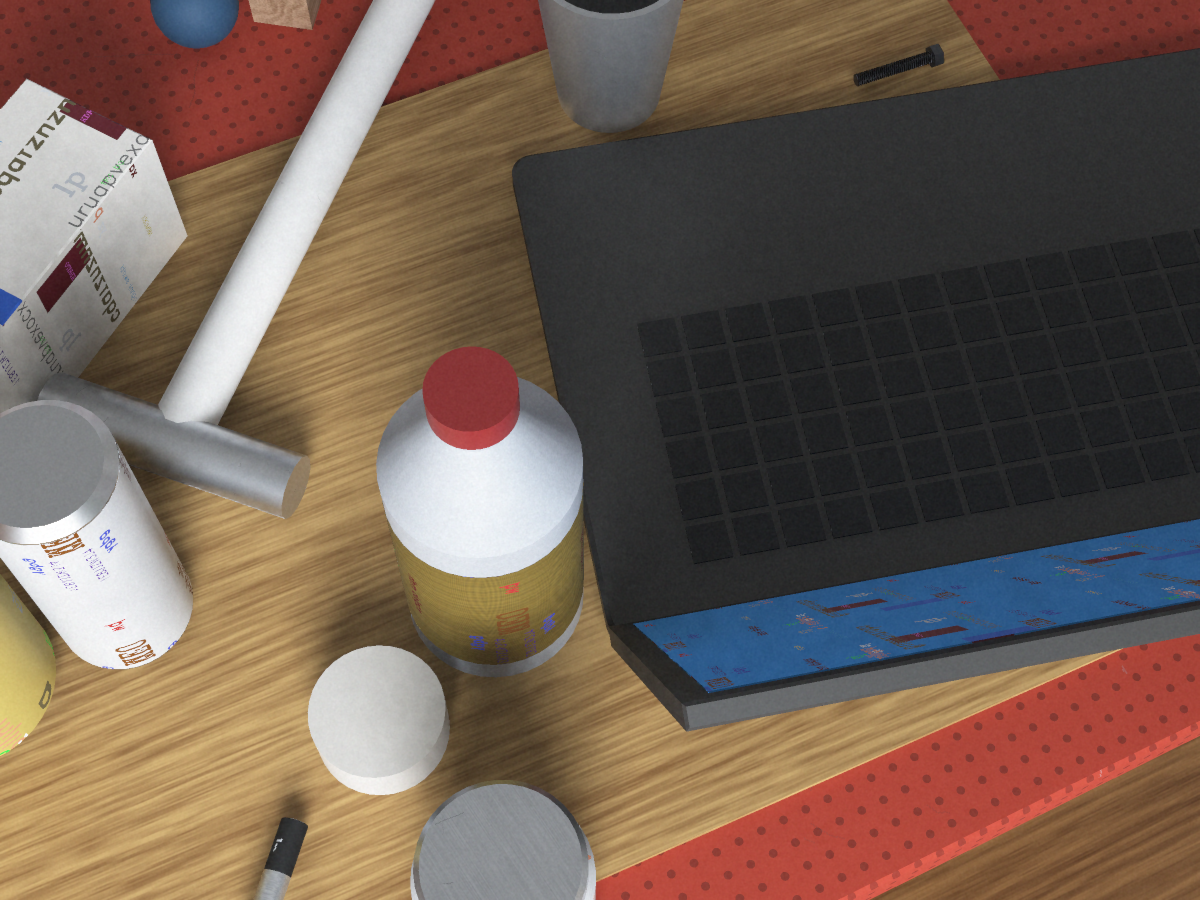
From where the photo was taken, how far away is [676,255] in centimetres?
77.4

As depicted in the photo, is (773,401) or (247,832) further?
(773,401)

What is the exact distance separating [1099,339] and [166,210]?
398 mm

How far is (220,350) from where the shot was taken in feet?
2.42

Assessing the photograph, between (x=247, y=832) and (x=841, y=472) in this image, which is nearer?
(x=247, y=832)

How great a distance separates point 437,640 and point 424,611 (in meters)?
0.03

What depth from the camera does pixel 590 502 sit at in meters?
0.72

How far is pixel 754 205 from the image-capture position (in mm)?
786

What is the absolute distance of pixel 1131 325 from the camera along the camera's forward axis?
0.76 m

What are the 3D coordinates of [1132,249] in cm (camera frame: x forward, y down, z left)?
(77.6, -8.6, -23.0)

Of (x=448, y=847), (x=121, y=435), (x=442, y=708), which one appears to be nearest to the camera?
(x=448, y=847)

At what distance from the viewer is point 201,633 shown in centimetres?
71.1

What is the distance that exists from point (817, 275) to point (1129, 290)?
0.436 ft

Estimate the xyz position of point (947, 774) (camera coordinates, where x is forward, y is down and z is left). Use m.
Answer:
(0.691, 0.125, -0.133)

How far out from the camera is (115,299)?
2.486 feet

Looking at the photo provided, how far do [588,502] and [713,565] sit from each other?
0.06 m

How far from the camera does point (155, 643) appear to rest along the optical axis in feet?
2.26

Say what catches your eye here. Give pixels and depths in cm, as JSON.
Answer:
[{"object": "bolt", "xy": [902, 65], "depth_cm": 82.6}, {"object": "bottle", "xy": [485, 514], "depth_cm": 58.5}]
